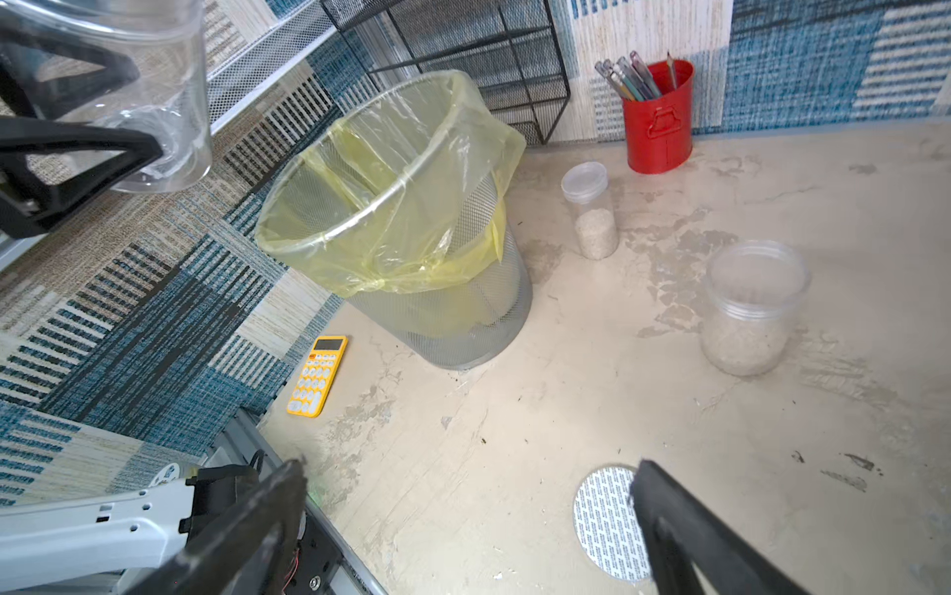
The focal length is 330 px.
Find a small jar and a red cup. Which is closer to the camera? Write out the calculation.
Small jar: pixel (586, 178), depth ≈ 41.7 cm
Red cup: pixel (659, 118), depth ≈ 46.2 cm
Compare the depths: 41.7 < 46.2
Closer: small jar
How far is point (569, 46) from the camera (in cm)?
56.2
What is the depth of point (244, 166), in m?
0.613
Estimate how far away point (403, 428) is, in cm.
47.8
